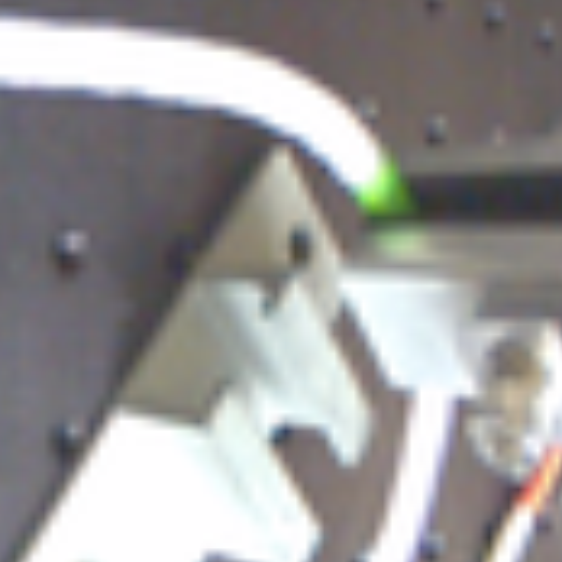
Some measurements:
> Would you say the clip at [218, 450] sits under 30 centimetres away from the camera?
yep
> What's the camera depth reading for pixel [188, 314]? A rough figure will do. Write numbers in words.
nineteen centimetres
> closest to cam between pixel [218, 314] and pixel [450, 440]?
pixel [218, 314]
> what depth is pixel [285, 334] at
A rough figure will do. Write numbers in words.
seventeen centimetres
> Compute the depth of pixel [305, 402] in camera coordinates. A rough figure will do. Write numbers in words.
eighteen centimetres
> Say the depth of pixel [82, 130]. A rough figure will do. Write numbers in words.
seventeen centimetres
> Guess how far pixel [43, 402] is from the lens. A rough figure will do. Write numbers in words.
seventeen centimetres
> What's the spatial distance between the clip at [218, 450] and pixel [82, 130]? A rough figure will do. Write numbers in words.
five centimetres
